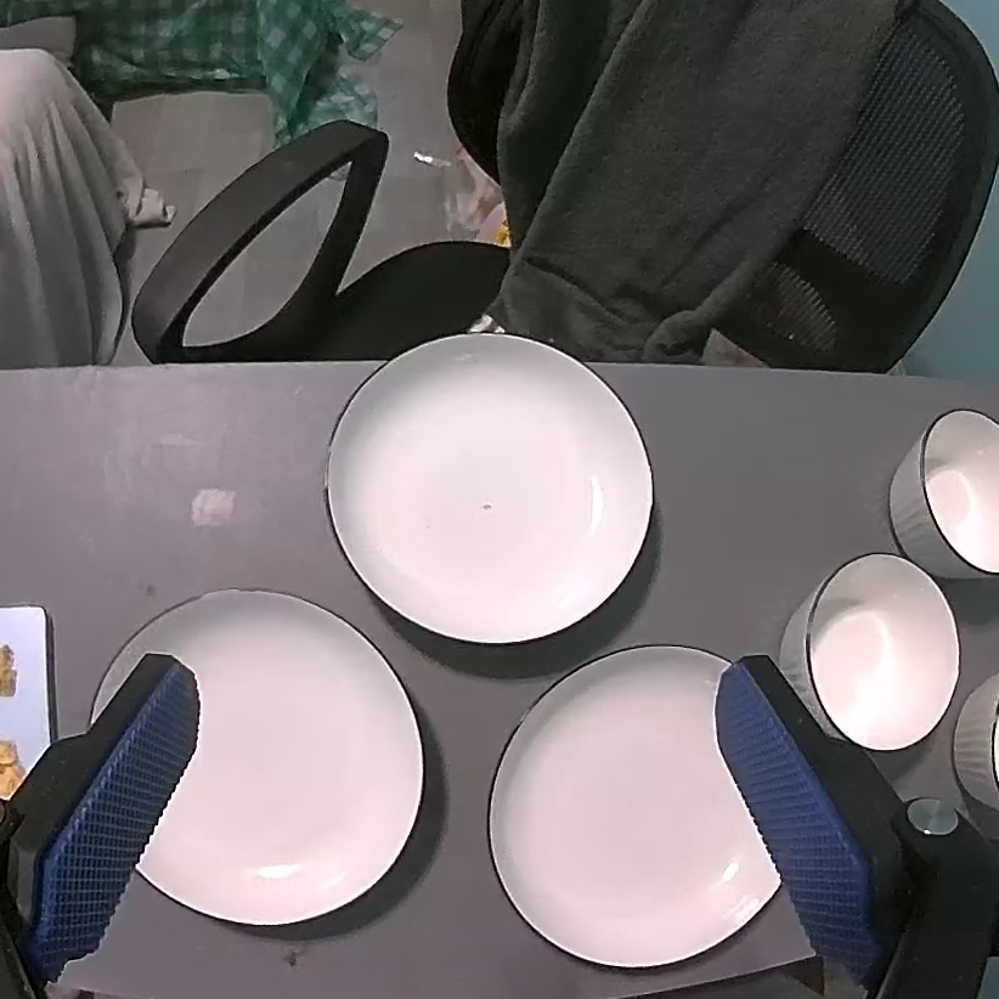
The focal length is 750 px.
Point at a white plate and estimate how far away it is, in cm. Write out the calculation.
Position in the image: (489, 469)
Edges: (327, 488), (652, 488)
Size in the image = 652 - 327 = 325 px
Physical size ≈ 15.9 cm
Distance = focal length · physical size / size in the image = 750 · 15.9 / 325 = 36.7 cm
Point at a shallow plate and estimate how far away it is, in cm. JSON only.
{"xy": [292, 810], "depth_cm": 32.4}
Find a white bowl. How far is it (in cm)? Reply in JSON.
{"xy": [873, 645], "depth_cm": 36.7}
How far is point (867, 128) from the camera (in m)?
0.417
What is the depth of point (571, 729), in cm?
33.7
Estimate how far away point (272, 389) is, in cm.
40.7
